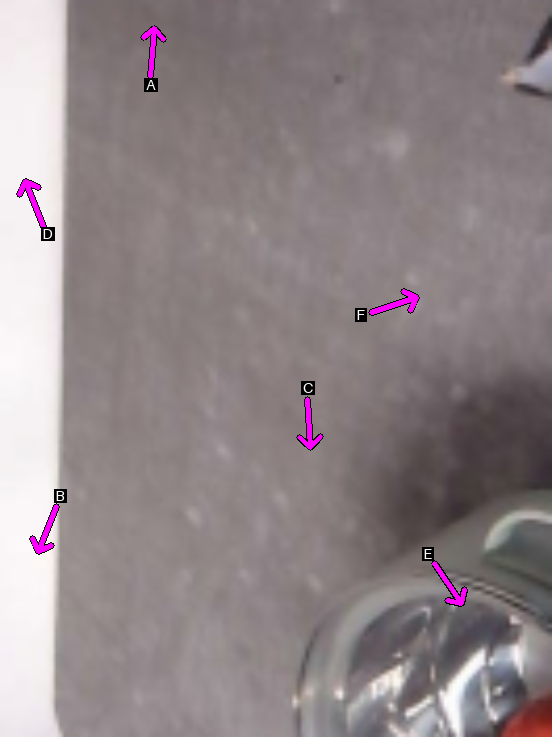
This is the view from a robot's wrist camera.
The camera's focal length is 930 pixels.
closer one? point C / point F point F
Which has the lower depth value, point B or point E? point E
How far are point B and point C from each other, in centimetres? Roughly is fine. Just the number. 43
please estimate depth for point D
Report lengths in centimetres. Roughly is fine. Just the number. 78
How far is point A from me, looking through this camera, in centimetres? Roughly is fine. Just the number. 66
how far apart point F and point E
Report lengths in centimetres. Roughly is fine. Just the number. 18
